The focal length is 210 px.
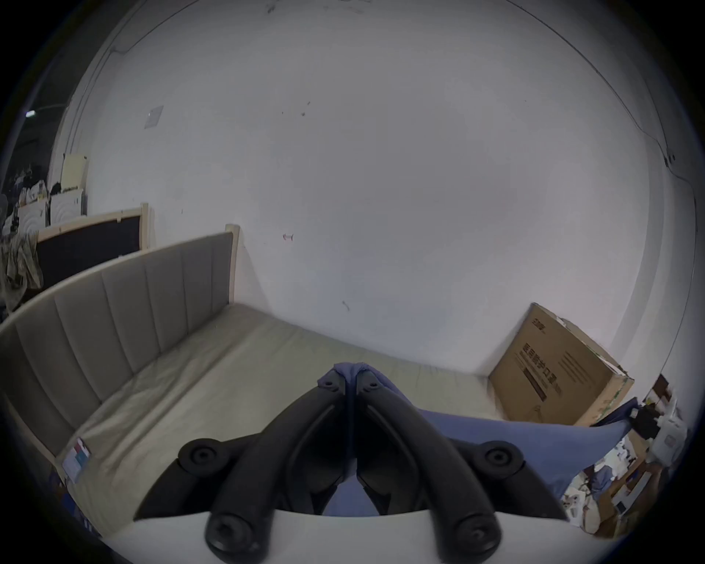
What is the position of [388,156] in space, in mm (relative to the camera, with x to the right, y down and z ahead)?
(140, -501, 721)

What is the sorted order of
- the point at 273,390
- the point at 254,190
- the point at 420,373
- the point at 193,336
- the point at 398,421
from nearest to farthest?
1. the point at 398,421
2. the point at 273,390
3. the point at 193,336
4. the point at 254,190
5. the point at 420,373

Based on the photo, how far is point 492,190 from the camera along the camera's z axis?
69.8cm

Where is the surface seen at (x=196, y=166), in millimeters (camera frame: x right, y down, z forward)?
(-839, -626, 794)

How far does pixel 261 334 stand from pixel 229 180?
74.4 cm

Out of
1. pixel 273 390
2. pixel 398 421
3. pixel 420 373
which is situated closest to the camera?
pixel 398 421

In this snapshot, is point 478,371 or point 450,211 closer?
point 450,211

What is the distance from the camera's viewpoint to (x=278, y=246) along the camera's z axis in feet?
2.95

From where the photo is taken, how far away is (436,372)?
93.0 centimetres

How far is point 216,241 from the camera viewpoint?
741 millimetres

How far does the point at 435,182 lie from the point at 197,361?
112.1 centimetres

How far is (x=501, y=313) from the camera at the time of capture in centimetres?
86.4

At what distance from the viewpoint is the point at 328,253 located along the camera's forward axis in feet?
2.90

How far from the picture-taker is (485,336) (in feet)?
3.00

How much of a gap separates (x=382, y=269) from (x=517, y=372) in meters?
0.88

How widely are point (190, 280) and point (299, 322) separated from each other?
0.55 metres

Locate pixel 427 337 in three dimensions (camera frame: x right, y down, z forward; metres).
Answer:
(0.364, 0.263, 0.949)

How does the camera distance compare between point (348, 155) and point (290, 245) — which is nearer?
point (348, 155)

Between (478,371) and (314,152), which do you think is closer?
(314,152)

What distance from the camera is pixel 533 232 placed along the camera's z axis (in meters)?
0.72

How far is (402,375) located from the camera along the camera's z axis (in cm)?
84.9

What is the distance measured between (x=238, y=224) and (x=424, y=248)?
85.7cm

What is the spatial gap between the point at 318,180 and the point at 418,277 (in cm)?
58.4
